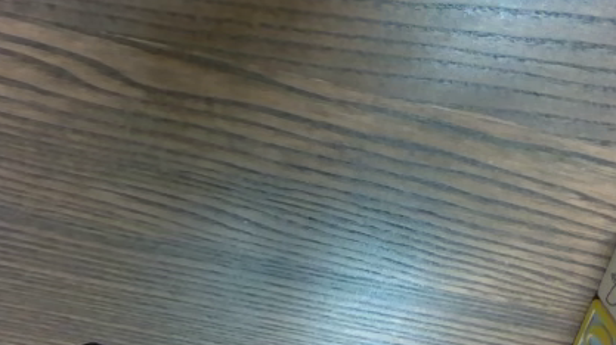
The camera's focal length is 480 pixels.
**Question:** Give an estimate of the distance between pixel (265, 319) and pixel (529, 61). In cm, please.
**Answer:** About 14.2 cm apart.

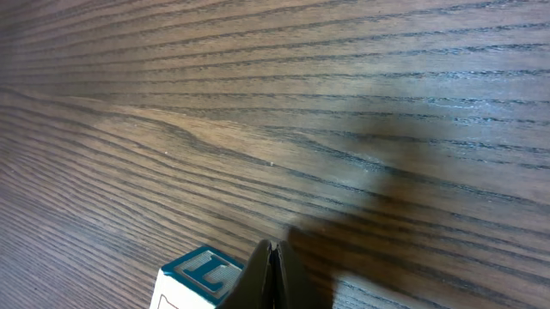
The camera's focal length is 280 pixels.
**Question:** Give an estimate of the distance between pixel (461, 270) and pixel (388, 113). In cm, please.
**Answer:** About 5.8 cm apart.

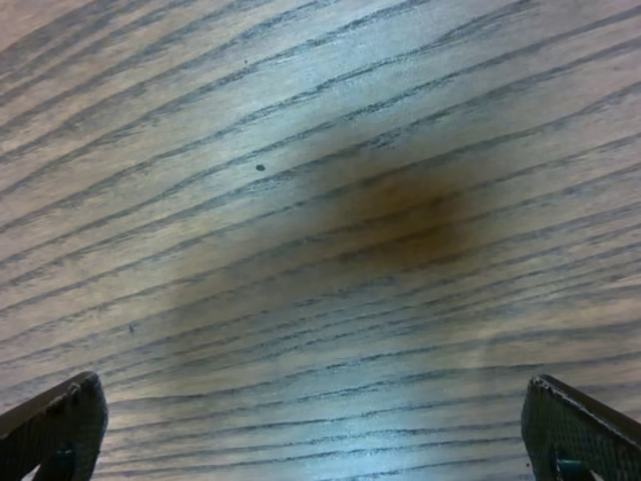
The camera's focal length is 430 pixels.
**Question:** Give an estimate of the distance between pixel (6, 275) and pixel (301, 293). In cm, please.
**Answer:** About 9.6 cm apart.

